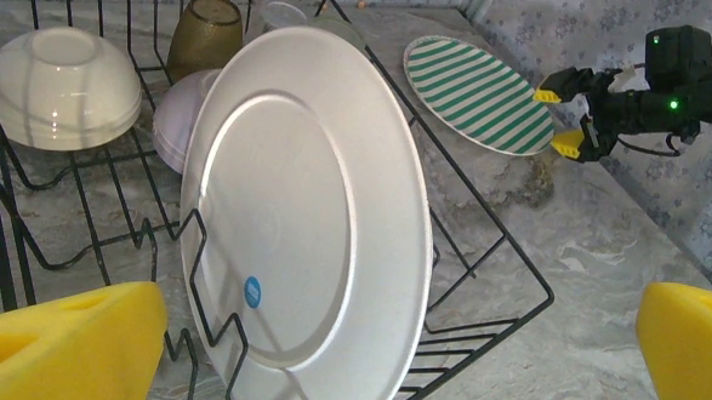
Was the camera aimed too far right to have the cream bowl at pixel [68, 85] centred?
Yes.
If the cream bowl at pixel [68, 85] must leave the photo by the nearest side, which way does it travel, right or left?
Left.
